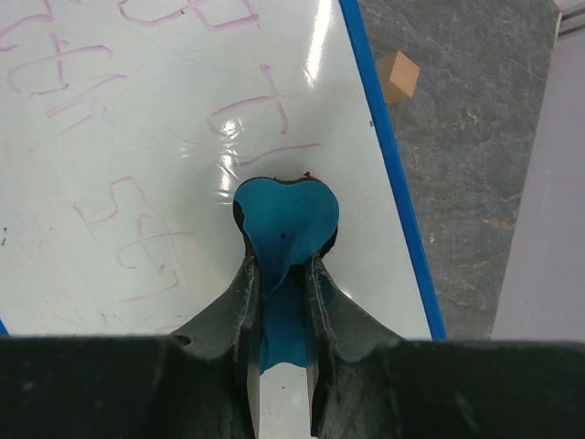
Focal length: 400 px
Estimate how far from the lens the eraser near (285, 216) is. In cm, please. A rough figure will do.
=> 13 centimeters.
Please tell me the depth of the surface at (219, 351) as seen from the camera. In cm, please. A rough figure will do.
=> 7 centimeters.
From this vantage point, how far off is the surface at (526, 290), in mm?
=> 497 millimeters.
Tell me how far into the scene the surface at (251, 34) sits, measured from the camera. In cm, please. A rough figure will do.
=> 14 centimeters.
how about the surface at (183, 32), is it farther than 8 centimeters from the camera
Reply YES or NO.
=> YES.
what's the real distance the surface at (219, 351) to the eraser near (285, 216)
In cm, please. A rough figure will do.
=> 7 centimeters.
